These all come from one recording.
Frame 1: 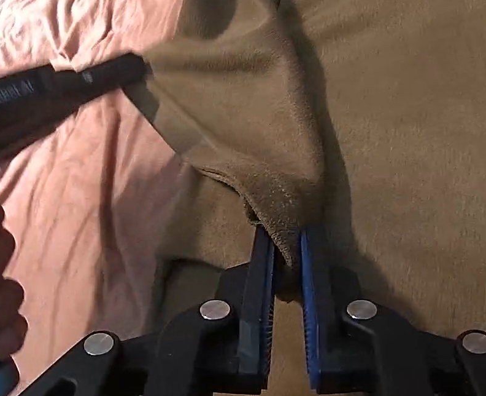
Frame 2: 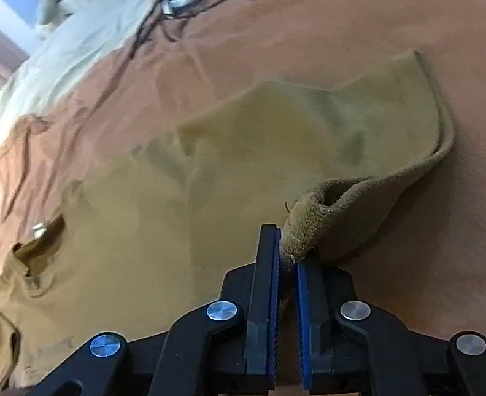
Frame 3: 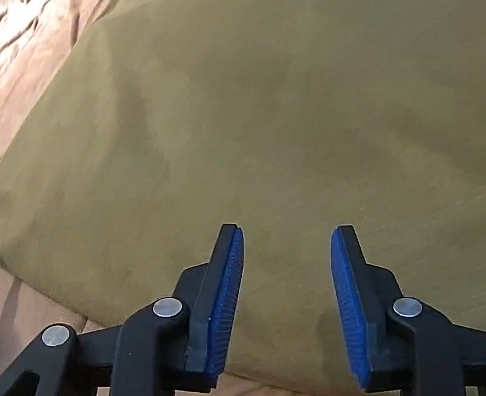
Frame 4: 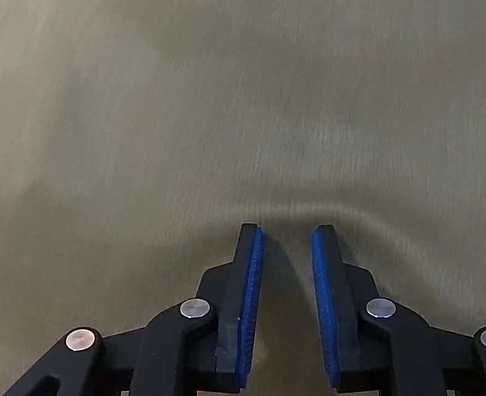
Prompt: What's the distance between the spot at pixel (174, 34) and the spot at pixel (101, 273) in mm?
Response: approximately 105 millimetres

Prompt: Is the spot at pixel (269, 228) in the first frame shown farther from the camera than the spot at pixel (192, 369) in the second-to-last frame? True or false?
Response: true

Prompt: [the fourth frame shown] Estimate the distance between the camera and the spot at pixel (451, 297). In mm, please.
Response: approximately 111 millimetres

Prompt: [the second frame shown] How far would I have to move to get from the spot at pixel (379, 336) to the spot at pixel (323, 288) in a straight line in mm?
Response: approximately 23 millimetres

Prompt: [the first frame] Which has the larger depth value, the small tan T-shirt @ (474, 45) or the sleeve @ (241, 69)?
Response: the sleeve

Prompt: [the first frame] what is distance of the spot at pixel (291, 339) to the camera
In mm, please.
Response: approximately 141 millimetres

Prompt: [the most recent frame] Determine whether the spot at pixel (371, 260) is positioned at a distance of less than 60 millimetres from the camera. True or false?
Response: false

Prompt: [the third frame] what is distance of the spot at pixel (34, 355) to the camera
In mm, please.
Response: approximately 74 millimetres

